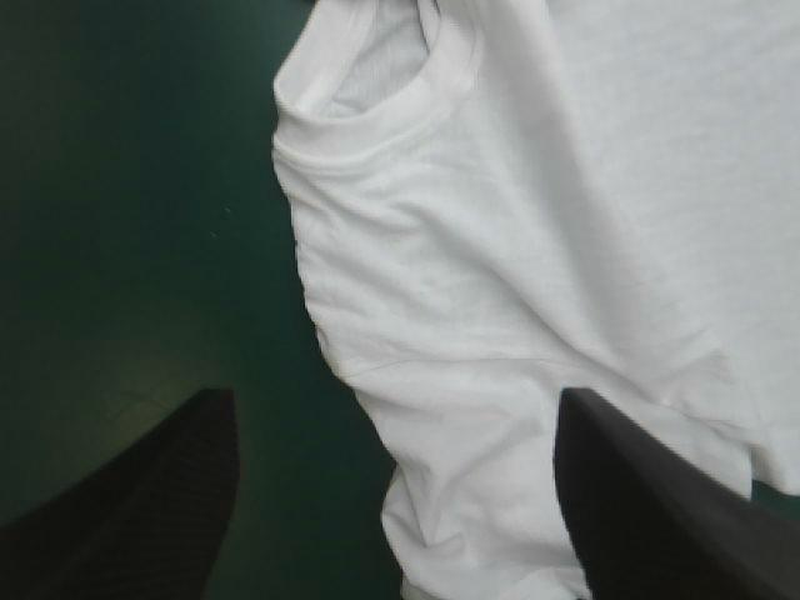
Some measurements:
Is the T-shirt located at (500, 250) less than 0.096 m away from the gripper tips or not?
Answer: no
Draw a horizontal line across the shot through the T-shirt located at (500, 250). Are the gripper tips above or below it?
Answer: below
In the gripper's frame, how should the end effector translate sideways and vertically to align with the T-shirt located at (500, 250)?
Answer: right: 0.049 m, down: 0.021 m
